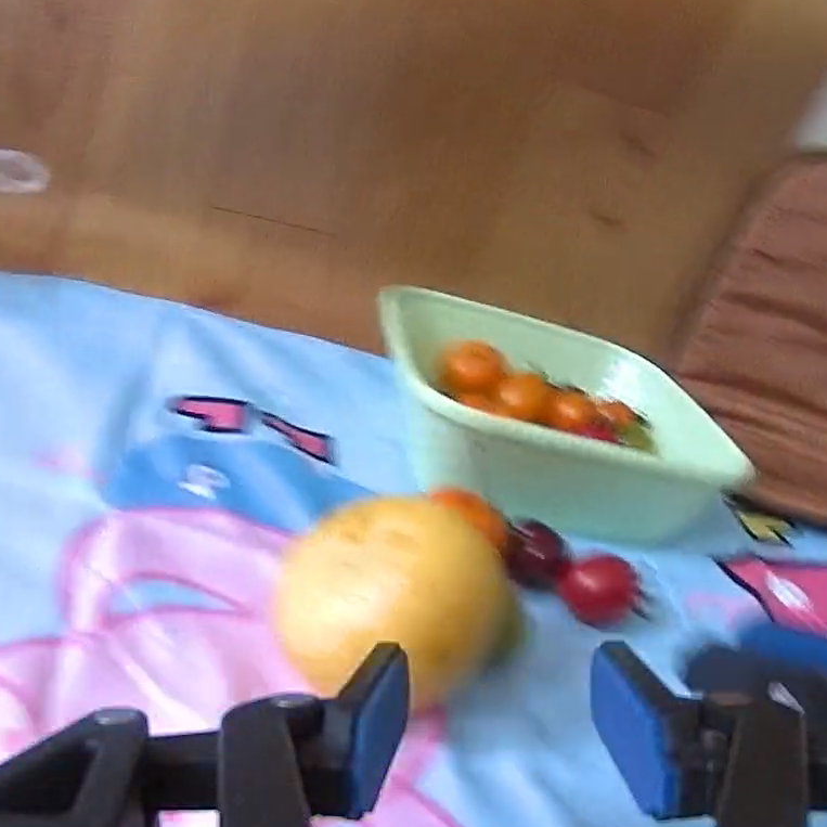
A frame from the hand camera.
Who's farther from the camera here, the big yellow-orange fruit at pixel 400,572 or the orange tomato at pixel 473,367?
The orange tomato.
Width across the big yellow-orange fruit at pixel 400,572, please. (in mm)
63 mm.
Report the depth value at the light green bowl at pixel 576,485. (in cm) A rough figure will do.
35 cm.
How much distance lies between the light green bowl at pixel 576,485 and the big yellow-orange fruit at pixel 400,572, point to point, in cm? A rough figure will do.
15 cm.
